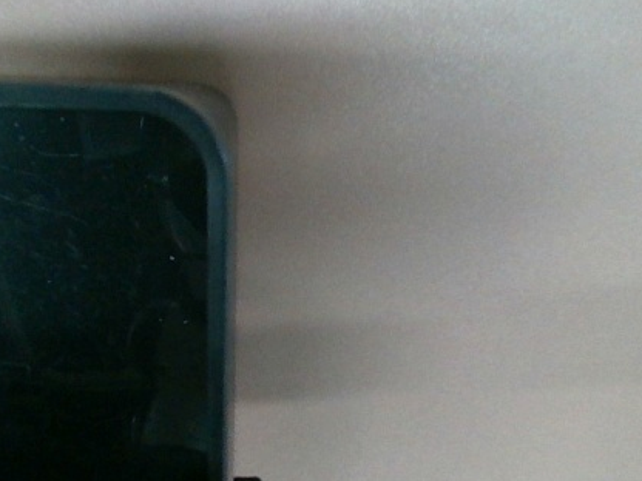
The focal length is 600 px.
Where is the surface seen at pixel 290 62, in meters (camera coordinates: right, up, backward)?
(-0.009, 0.052, -0.181)

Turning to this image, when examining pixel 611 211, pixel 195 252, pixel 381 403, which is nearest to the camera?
pixel 195 252

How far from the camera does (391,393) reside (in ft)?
0.723

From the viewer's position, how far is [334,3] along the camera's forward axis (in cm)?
17.7

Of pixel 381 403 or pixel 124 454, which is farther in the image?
pixel 381 403

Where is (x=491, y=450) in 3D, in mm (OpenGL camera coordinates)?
(65, -81, -230)

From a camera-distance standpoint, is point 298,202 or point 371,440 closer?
point 298,202

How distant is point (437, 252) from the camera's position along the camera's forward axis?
0.663ft

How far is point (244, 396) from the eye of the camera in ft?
0.719

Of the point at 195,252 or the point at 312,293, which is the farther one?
the point at 312,293

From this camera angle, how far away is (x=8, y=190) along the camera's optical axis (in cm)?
17.0

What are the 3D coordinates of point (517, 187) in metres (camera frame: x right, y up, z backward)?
(0.061, 0.016, -0.196)

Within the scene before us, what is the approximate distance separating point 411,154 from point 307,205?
1.41 inches

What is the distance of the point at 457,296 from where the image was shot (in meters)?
0.208

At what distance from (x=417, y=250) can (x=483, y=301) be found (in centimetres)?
3.0

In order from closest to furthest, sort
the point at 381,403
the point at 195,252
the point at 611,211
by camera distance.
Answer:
the point at 195,252
the point at 611,211
the point at 381,403

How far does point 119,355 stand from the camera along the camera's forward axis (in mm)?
187

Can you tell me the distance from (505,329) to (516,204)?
4.5 centimetres

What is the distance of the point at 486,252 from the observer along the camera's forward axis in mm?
203

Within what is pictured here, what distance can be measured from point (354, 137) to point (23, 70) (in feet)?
0.338

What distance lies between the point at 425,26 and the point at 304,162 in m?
0.052

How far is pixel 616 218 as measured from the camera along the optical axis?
0.200m

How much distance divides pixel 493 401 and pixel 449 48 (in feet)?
0.409
